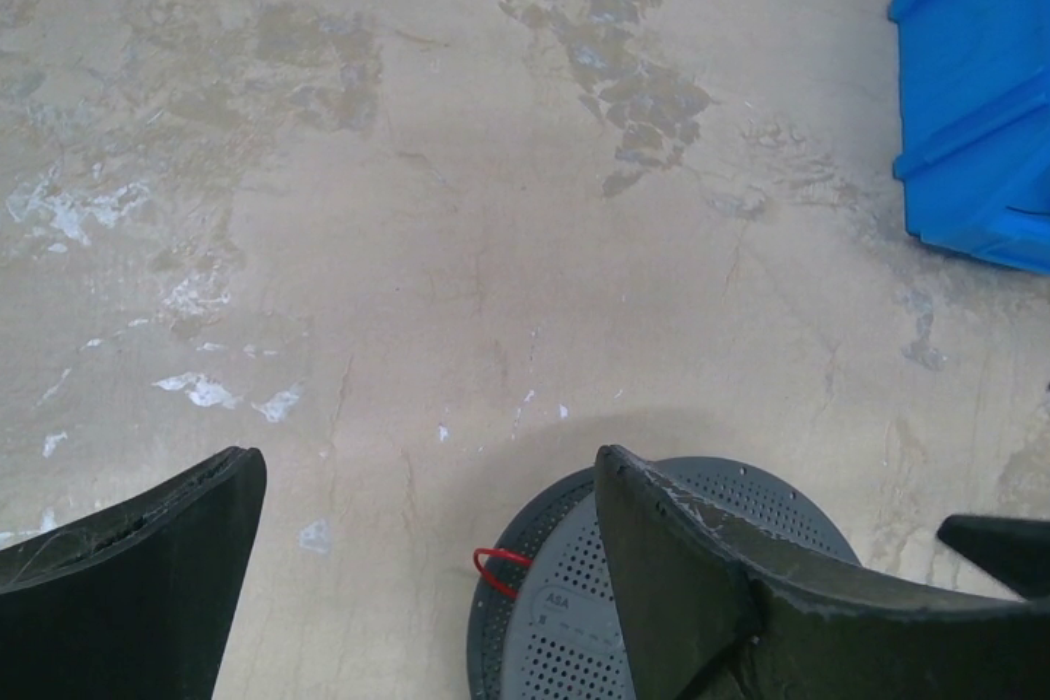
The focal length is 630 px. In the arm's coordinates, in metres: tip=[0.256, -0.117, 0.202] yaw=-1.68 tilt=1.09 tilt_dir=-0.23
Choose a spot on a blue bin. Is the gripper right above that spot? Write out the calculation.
Blue bin: pixel (980, 166)
Spot straight below the gripper: (363, 489)
Gap right in the picture ~ 0.371 m
Gap up in the picture ~ 0.200 m
Picture right, in the arm's axes = (cos(yaw), sin(yaw)) = (cos(-1.68), sin(-1.68)) = (-0.109, -0.994)
Picture up, in the arm's axes = (-sin(yaw), cos(yaw)) = (0.994, -0.109)
Move = gap right * picture right + gap up * picture up = 0.371 * (-0.109, -0.994) + 0.200 * (0.994, -0.109) = (0.158, -0.391) m
New position = tip + move = (0.256, -0.117) + (0.158, -0.391) = (0.414, -0.508) m
Distance to move = sqrt(0.158**2 + (-0.391)**2) = 0.422 m
Lined up (within 0.02 m)? 0.422 >= 0.02, so no
